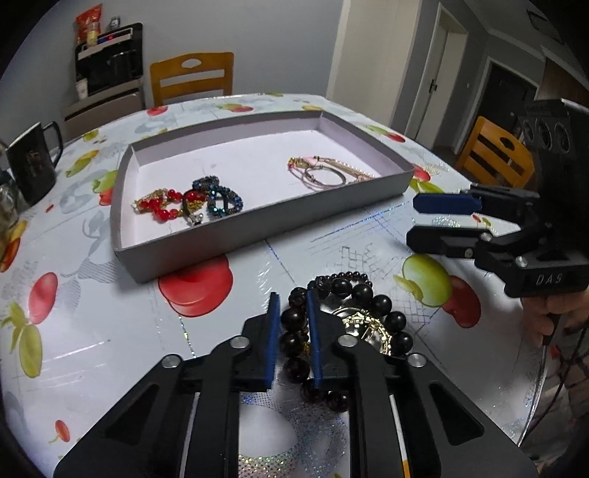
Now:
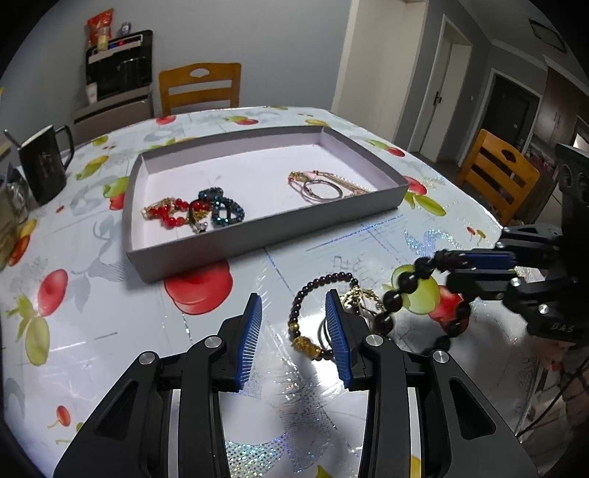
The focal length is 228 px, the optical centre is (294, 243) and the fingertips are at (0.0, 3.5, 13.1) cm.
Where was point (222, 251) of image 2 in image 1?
[220, 244]
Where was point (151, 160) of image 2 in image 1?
[142, 151]
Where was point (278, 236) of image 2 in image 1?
[279, 226]
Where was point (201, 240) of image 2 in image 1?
[197, 233]
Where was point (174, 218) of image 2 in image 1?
[167, 211]
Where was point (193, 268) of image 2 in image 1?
[188, 266]
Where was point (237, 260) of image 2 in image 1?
[236, 254]
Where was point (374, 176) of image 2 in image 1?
[377, 162]
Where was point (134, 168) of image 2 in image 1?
[124, 160]
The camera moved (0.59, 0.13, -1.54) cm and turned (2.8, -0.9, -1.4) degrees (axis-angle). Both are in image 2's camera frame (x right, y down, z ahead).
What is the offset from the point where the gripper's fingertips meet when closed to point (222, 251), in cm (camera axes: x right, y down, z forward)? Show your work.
Same point in image 1: (220, 244)
Lens distortion: small
Corrected for the turn = (220, 244) rotated by (-2.8, 0.9, 1.4) degrees = (224, 253)
Shift in x = 224 - 222 = 2 px, too small to triangulate
Depth by eye ≈ 16.7 cm
Right of the camera ≈ -5.5 cm
Down from the camera ≈ 0.6 cm
Offset = (right, down, depth) - fingertips = (-5.5, 0.6, 16.7) - (0.0, 3.5, 13.1) = (-5.5, -2.9, 3.6) cm
Between the fingers? no
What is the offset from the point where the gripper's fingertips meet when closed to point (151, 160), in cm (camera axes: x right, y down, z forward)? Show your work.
Same point in image 1: (142, 151)
Lens distortion: too large to triangulate
Depth by eye ≈ 24.4 cm
Right of the camera ≈ -19.1 cm
Down from the camera ≈ -11.1 cm
Offset = (right, down, depth) - fingertips = (-19.1, -11.1, 24.4) - (0.0, 3.5, 13.1) = (-19.1, -14.6, 11.3) cm
Between the fingers? no
